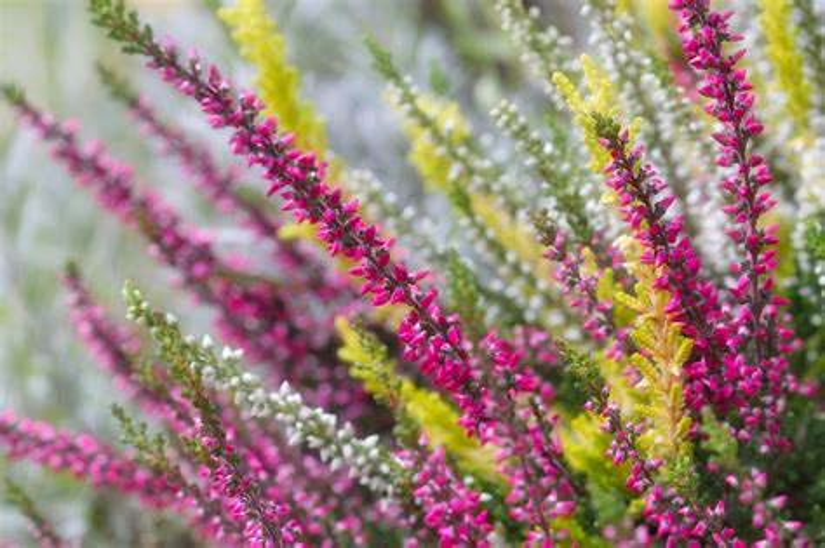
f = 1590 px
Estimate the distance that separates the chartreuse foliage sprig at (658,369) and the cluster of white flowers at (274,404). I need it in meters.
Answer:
0.087 meters
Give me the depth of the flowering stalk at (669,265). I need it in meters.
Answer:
0.331 meters
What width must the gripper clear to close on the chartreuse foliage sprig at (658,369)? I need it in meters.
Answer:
0.011 meters
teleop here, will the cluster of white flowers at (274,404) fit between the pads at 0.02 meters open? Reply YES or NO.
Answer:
YES
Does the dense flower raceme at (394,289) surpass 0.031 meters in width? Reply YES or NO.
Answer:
NO
